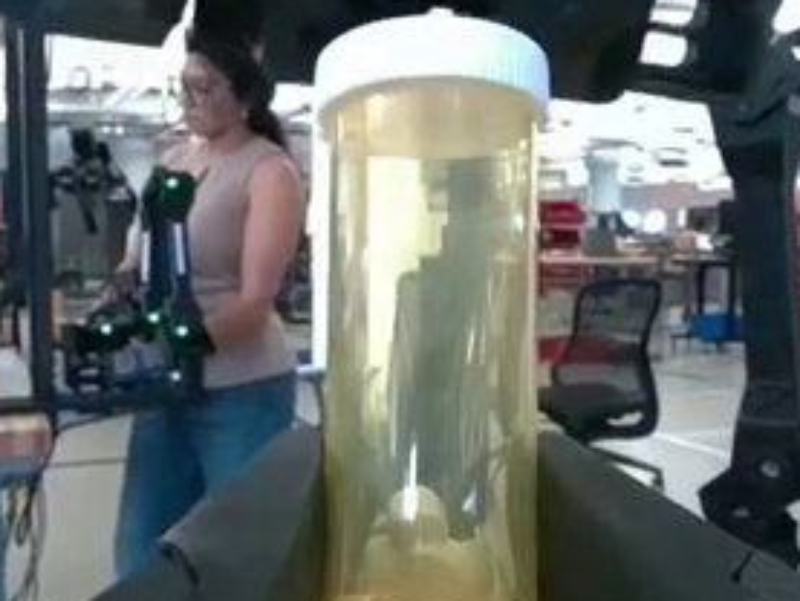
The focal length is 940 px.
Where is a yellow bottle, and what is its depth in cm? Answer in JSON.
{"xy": [428, 336], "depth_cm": 10.0}
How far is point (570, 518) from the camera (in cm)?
8.7
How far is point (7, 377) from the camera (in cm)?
174.6
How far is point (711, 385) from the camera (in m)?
4.59
